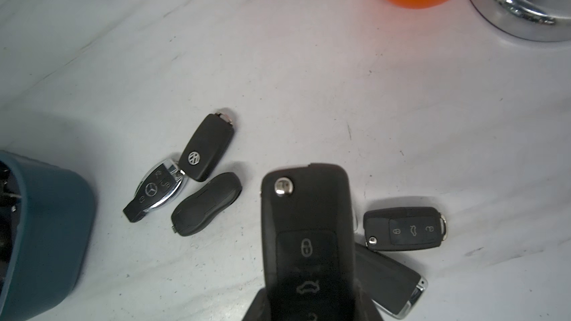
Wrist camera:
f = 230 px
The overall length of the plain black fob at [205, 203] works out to 78 mm.
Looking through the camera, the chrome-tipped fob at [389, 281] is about 190 mm away.
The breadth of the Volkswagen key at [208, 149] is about 36 mm.
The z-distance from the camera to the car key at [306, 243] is 80 mm.
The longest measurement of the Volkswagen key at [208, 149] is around 68 mm.
